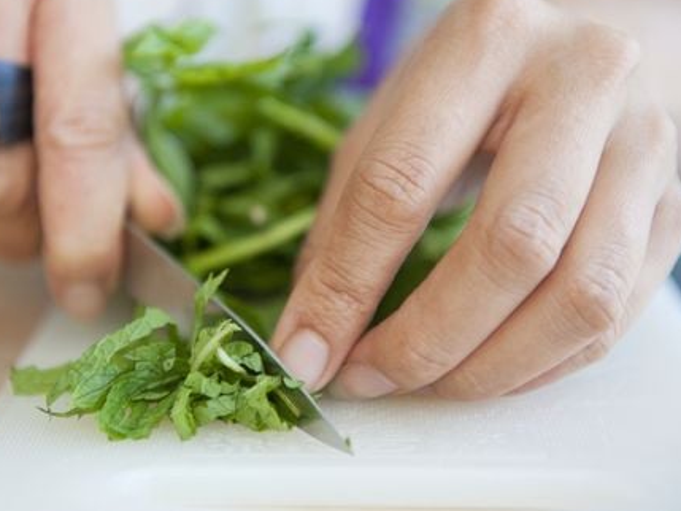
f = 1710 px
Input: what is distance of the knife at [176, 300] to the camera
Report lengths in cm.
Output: Around 36.7cm
